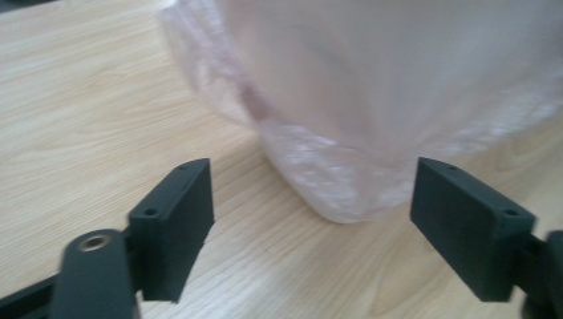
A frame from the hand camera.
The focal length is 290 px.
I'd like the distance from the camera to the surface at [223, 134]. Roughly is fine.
It's 23 centimeters away.
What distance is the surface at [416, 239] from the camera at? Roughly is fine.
Approximately 18 centimeters.
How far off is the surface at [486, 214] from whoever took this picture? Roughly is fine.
I'd say 7 centimeters.
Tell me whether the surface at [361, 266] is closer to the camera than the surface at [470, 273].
no
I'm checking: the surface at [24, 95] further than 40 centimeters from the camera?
no
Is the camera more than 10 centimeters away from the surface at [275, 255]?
yes
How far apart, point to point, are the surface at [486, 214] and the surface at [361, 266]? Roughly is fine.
I'd say 12 centimeters.
